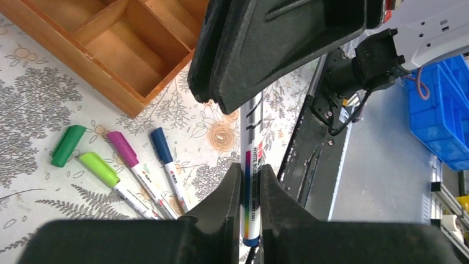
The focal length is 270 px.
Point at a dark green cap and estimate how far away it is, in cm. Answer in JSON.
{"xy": [69, 142], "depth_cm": 24.8}
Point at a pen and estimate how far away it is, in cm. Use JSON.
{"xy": [138, 168], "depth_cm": 28.1}
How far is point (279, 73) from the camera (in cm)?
11.1
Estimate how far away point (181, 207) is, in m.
0.307
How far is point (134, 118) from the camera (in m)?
0.298
